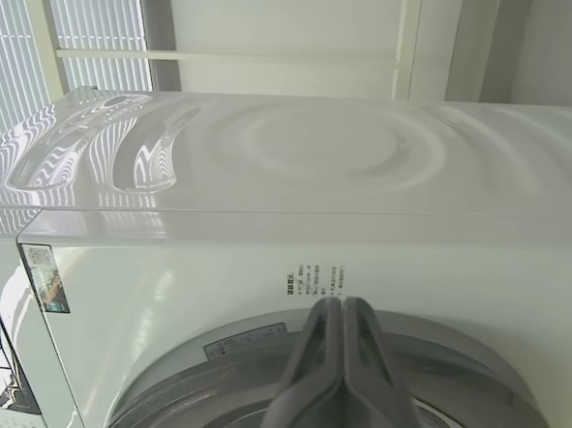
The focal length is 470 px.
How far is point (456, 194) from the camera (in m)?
0.430
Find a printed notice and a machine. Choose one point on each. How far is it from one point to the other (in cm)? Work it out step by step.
Printed notice: at (318, 279), depth ≈ 36.6 cm
Machine: at (117, 257), depth ≈ 34.9 cm
Gap across the image ≈ 14.9 cm
Depth gap = 36.6 − 34.9 = 1.7 cm
Distance = √(gap across the image² + depth gap²) = √(14.9² + 1.7²) = 15.0 cm
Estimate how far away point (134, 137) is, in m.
0.504
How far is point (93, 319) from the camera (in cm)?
37.9
